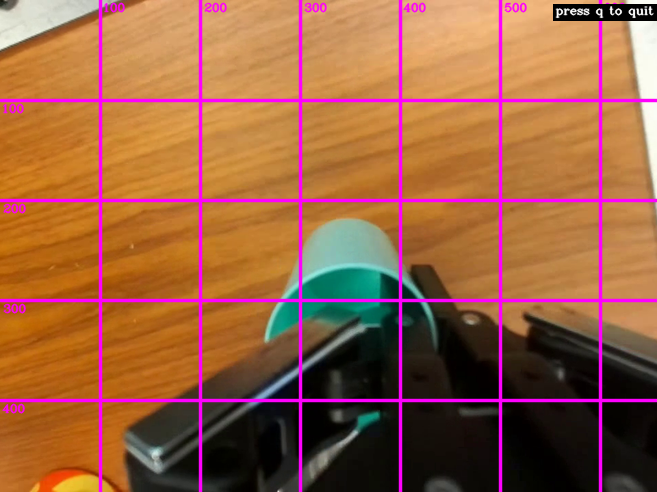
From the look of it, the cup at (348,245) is 16.4 centimetres from the camera.
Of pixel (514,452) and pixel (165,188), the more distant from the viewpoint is pixel (165,188).
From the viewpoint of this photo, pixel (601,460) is 7.4 centimetres away.
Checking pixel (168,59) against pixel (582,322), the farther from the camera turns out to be pixel (168,59).
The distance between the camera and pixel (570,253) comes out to 22.7 centimetres.
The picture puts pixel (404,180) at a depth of 22.7 centimetres.
